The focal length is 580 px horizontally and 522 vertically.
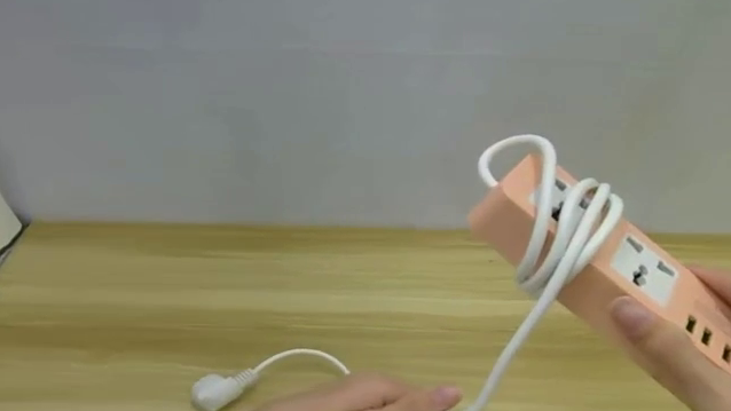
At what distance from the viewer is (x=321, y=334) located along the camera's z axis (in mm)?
590

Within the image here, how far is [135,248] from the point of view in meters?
0.704

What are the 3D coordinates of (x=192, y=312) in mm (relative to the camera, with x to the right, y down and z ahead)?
(-188, 128, 618)

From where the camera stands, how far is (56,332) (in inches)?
23.55

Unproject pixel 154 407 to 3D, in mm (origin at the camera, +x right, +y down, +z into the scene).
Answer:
(-197, 208, 518)

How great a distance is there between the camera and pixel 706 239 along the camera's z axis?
0.696m

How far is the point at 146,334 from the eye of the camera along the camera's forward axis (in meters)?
0.593

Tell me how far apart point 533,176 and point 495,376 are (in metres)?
0.107

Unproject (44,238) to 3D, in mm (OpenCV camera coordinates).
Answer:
(-403, 45, 728)

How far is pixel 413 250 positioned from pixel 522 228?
0.439 m

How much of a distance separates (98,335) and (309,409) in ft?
1.252

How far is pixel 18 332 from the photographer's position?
0.597 meters

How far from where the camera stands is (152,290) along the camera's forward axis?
644 mm

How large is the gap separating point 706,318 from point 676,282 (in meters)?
0.022

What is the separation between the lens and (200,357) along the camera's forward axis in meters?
0.569

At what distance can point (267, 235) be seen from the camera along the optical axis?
2.387ft
